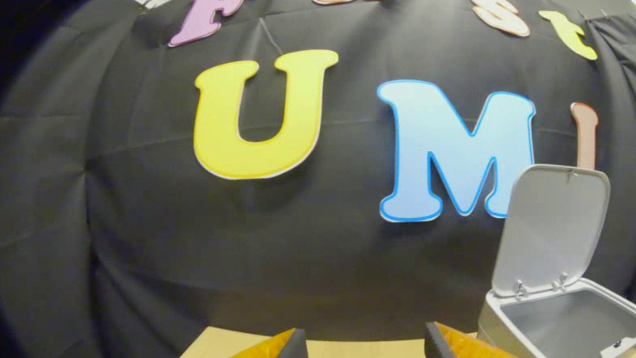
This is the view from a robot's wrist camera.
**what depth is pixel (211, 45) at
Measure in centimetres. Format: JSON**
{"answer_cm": 58.0}

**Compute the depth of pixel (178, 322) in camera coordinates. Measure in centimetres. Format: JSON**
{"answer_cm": 58.1}

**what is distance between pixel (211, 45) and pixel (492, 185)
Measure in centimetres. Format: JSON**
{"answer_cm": 81.9}

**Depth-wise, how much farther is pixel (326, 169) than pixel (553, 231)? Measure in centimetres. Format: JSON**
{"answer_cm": 28.7}

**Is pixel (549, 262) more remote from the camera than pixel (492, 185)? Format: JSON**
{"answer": false}

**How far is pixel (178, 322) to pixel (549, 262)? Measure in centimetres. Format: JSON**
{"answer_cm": 92.0}

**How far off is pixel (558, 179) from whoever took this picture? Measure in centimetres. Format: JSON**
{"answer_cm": 22.4}

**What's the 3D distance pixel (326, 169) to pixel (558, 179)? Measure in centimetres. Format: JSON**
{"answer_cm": 41.6}

